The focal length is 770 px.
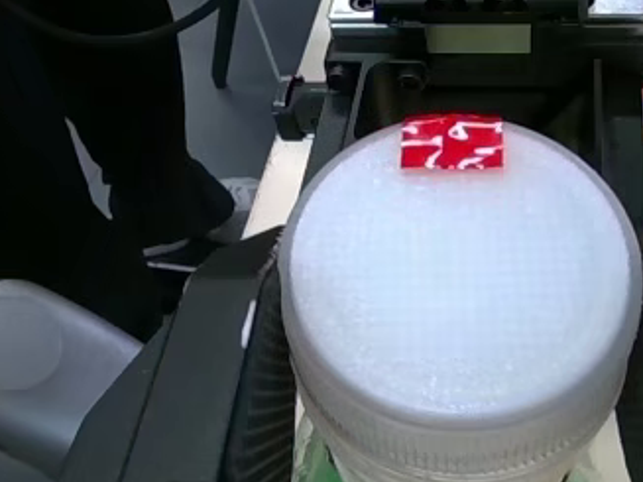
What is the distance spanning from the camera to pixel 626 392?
8.5 centimetres

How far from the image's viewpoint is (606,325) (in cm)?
7.5

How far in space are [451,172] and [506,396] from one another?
0.091ft

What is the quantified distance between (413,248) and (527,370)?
1.8cm

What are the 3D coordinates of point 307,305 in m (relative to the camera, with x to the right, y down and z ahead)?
(-0.001, 0.006, 0.079)

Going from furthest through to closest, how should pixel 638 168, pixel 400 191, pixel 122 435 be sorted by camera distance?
pixel 638 168
pixel 400 191
pixel 122 435

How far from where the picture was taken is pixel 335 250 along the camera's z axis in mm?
83

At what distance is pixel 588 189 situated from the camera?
0.086 m

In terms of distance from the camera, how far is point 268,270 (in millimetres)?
83

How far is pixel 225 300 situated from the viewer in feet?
0.255

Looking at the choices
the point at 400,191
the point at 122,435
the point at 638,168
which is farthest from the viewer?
the point at 638,168

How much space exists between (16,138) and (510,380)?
68.4 centimetres

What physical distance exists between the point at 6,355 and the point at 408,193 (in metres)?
0.369

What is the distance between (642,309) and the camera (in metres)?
0.080

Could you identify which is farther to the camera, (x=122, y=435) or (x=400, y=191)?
(x=400, y=191)

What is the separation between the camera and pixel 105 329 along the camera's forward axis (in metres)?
0.452

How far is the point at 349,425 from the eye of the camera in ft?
0.257

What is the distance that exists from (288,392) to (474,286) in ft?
0.073

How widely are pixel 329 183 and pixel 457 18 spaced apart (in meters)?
0.057

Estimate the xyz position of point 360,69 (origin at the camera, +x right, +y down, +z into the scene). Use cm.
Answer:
(0.7, -3.2, 14.1)

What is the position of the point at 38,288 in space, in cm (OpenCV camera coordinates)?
(-15.4, 2.5, 43.5)

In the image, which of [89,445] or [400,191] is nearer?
[89,445]

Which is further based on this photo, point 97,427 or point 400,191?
point 400,191
